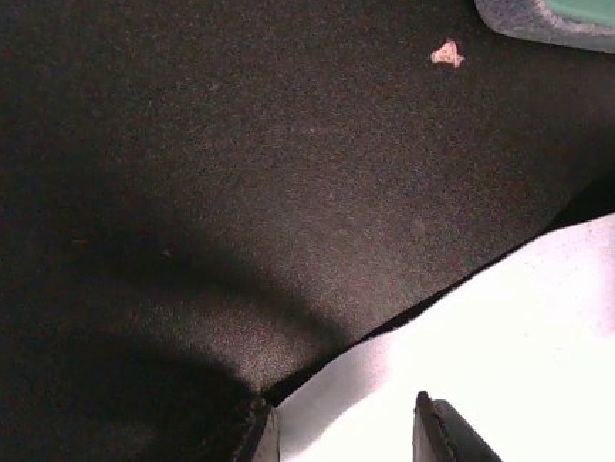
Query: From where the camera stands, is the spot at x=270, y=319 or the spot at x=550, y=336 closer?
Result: The spot at x=270, y=319
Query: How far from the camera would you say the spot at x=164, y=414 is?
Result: Roughly 9.1cm
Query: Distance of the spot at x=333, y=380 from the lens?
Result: Roughly 10.2cm
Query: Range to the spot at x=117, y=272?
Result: Roughly 8.3cm
